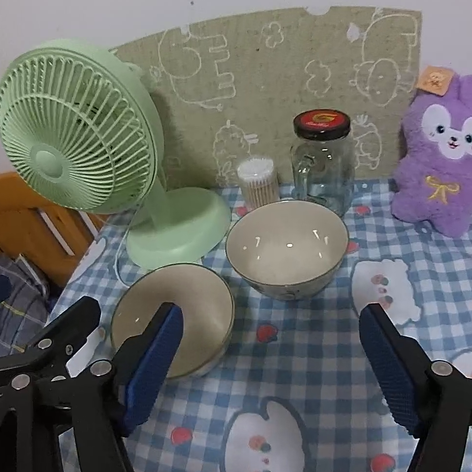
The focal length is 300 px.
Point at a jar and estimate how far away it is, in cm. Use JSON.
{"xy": [322, 151], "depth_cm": 34.5}
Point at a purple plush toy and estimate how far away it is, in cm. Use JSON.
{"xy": [451, 132], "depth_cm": 30.4}
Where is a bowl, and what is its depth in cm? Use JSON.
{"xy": [287, 248], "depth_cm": 34.8}
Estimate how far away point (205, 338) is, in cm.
28.2
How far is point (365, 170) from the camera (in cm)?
45.8
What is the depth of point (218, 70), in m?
0.374
